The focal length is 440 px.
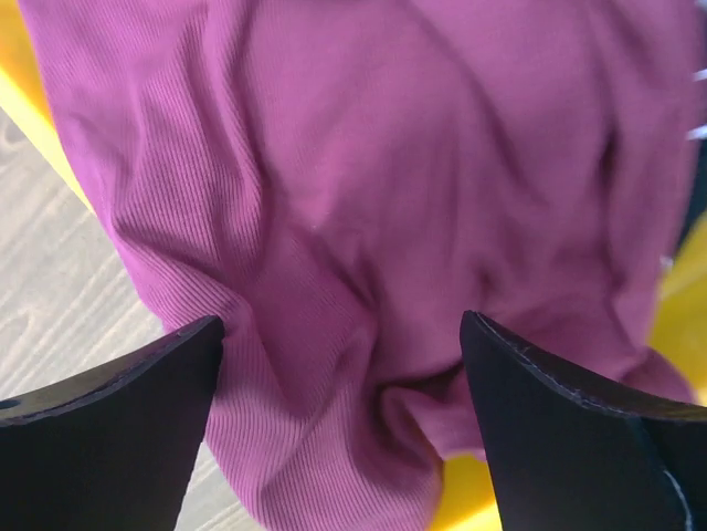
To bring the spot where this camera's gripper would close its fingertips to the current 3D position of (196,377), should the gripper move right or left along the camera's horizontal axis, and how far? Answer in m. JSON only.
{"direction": "left", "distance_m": 0.041}

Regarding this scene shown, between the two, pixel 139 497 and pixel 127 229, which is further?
pixel 127 229

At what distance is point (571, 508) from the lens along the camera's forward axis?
0.246ft

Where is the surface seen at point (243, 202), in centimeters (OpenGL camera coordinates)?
(-3.9, 2.3, -15.3)

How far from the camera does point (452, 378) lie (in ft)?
0.621

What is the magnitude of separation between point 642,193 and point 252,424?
0.495 feet

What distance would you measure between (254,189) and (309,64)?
1.84 inches

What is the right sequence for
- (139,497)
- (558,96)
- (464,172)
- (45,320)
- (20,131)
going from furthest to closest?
(45,320) > (20,131) > (464,172) > (558,96) > (139,497)

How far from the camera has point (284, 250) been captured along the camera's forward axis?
0.528 feet

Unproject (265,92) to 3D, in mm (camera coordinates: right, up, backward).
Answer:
(-32, 62, -154)

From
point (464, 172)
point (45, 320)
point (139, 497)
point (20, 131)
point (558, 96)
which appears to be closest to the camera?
point (139, 497)

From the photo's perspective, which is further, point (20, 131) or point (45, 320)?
point (45, 320)

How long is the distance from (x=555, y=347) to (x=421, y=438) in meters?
0.066

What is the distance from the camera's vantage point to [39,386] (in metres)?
0.293

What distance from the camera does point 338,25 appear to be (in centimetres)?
14.4

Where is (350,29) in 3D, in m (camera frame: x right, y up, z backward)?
(-0.002, 0.079, -0.143)

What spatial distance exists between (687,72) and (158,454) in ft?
0.565

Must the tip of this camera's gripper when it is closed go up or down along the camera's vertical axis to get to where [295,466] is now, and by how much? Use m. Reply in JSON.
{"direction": "down", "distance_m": 0.051}

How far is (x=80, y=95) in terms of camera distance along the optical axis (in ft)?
0.523

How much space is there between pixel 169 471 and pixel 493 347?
3.47 inches

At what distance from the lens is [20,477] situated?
0.200ft

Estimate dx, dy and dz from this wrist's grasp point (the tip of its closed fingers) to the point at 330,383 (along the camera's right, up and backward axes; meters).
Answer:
(-0.004, -0.021, -0.006)

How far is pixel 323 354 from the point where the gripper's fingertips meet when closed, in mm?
15

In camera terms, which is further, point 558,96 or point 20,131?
point 20,131

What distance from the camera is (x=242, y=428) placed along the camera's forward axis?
0.147 meters

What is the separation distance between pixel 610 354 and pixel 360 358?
0.095 metres

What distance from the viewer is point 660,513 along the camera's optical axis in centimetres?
5.7
